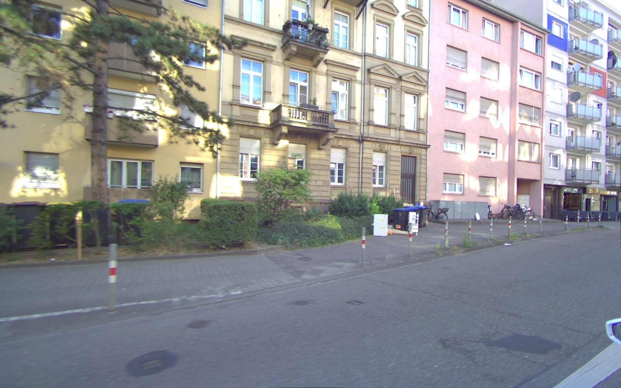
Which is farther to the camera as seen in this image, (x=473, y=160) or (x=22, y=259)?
(x=473, y=160)

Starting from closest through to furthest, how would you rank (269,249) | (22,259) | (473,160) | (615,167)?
(22,259), (269,249), (473,160), (615,167)

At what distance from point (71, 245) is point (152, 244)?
5.37 feet

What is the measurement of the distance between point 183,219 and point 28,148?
20.0ft

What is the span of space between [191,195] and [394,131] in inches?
492

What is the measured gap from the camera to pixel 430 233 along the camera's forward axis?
45.0 feet

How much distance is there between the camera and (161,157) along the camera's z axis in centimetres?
1403

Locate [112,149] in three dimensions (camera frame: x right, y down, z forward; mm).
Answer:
(-8289, -1868, 13182)

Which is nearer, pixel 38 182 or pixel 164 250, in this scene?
pixel 164 250

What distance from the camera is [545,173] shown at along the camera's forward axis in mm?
27699

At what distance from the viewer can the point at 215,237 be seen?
8094 mm

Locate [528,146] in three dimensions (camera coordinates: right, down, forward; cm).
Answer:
(1804, -397, 2661)

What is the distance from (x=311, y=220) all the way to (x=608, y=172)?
3924cm

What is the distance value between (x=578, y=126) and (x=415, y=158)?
22.0 meters

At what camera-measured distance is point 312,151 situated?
17.5m

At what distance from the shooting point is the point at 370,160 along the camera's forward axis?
63.6 ft

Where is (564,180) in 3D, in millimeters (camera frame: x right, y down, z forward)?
(23105, -1420, 29276)

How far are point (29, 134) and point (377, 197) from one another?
15085 millimetres

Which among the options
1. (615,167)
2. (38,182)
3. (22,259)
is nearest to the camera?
(22,259)

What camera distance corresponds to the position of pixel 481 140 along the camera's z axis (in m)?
24.3

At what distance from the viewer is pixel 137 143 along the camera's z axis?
13.4 meters

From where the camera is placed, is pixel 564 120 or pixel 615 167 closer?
pixel 564 120

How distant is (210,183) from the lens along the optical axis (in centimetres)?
1498
